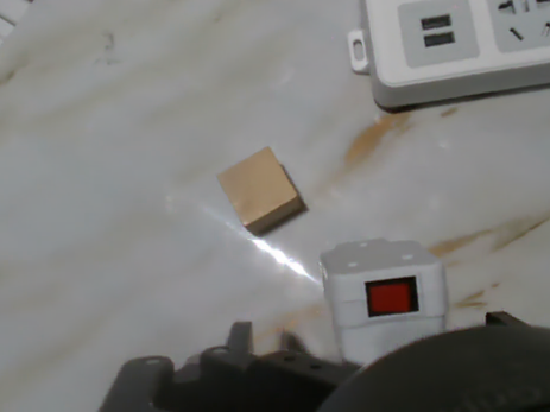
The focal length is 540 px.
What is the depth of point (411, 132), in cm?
28.2
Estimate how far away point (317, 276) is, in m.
0.275
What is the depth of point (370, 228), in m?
0.276
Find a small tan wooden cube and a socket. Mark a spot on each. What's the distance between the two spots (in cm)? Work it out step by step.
Small tan wooden cube: pixel (258, 187), depth ≈ 25.7 cm
Socket: pixel (528, 7), depth ≈ 25.4 cm
Offset across the image ≈ 15.2 cm
Depth offset = 25.7 − 25.4 = 0.3 cm
Distance = √(offset across the image² + depth offset²) = √(15.2² + 0.3²) = 15.2 cm
